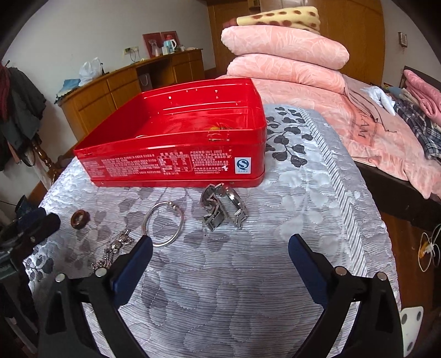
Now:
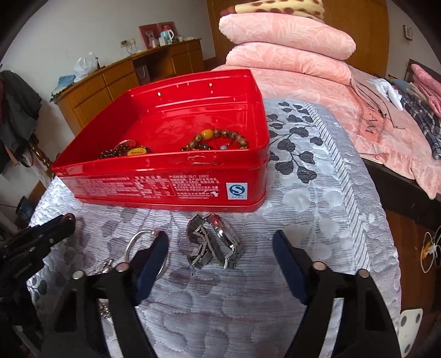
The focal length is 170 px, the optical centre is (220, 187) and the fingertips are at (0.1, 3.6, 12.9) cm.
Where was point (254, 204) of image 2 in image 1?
[256, 179]
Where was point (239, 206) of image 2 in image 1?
[243, 180]
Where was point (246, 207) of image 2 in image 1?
[249, 181]
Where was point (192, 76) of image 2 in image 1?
[199, 83]
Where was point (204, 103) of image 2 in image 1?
[210, 107]
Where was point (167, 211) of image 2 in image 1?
[182, 188]
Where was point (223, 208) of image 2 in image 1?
[231, 182]
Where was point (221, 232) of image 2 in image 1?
[232, 195]
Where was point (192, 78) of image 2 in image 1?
[200, 85]
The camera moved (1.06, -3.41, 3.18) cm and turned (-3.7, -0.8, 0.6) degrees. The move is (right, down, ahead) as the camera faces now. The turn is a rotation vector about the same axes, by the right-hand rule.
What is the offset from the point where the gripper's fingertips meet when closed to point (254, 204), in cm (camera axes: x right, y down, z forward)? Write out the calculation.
Match in image 1: (256, 179)
Lens distortion: small
Without the rotation = (256, 179) rotated by (3.7, 0.8, -0.6) degrees = (259, 168)
Disparity in y = 168 - 204 = -36 px
Pixels from centre = 168 - 187 = -19 px
Depth = (focal length × move down - pixels from centre × move ahead) / disparity = (170 × (-3.41) - (-19) × 3.18) / (-36) = (-579.7 - (-60.42)) / (-36) = -519.28 / (-36) = 14.4 cm
Right of the camera = (x - centre x) × depth / focal length = (254 - 220) × 14.4 / 170 = 2.9 cm
Down from the camera = (y - centre y) × depth / focal length = (204 - 187) × 14.4 / 170 = 1.4 cm
From the fingertips = (right, down, depth) - fingertips = (2.9, 1.4, 14.4) - (0.1, 3.6, 12.9) = (2.8, -2.2, 1.5) cm
Would closing now pinch that exact spot? no
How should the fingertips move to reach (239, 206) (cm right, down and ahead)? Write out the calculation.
Match in image 1: (243, 180)
Lens distortion: small
Without the rotation = (243, 180) rotated by (3.7, 0.8, -0.6) degrees = (245, 169)
Disparity in y = 169 - 206 = -37 px
Pixels from centre = 169 - 187 = -18 px
Depth = (focal length × move down - pixels from centre × move ahead) / disparity = (170 × (-3.41) - (-18) × 3.18) / (-37) = (-579.7 - (-57.24)) / (-37) = -522.46 / (-37) = 14.1 cm
Right of the camera = (x - centre x) × depth / focal length = (239 - 220) × 14.1 / 170 = 1.6 cm
Down from the camera = (y - centre y) × depth / focal length = (206 - 187) × 14.1 / 170 = 1.6 cm
From the fingertips = (right, down, depth) - fingertips = (1.6, 1.6, 14.1) - (0.1, 3.6, 12.9) = (1.5, -2.0, 1.2) cm
Would closing now pinch that exact spot? no
